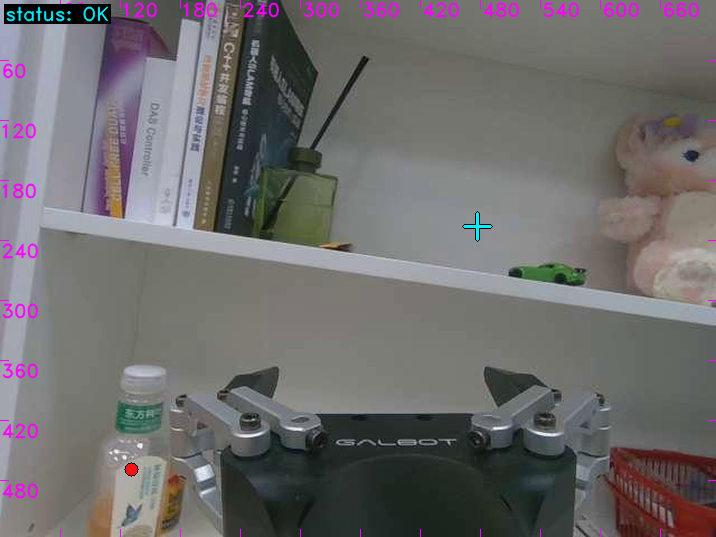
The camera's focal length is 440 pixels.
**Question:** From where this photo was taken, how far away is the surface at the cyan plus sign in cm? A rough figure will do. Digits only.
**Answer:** 66

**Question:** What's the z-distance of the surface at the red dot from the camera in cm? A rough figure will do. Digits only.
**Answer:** 40

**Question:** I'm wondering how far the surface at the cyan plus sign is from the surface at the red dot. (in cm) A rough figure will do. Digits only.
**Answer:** 53

